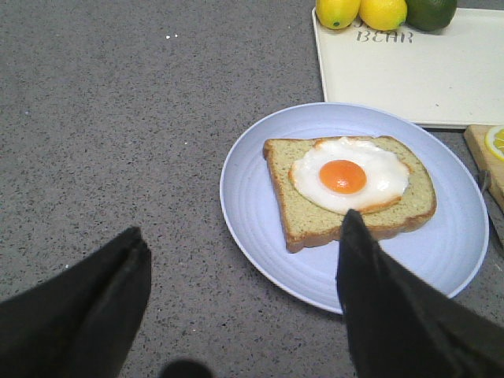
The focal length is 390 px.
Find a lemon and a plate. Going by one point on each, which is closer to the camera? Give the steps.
Lemon: at (335, 13), depth: about 52.5 cm
Plate: at (443, 252), depth: about 32.3 cm
Comparison: 32.3 < 52.5
Closer to the camera: plate
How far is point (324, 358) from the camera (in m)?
0.27
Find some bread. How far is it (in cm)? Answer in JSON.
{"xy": [309, 224], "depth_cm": 31.5}
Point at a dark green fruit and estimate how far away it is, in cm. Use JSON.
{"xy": [428, 15], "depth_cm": 53.2}
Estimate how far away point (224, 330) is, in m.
0.28
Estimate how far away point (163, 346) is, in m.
0.28
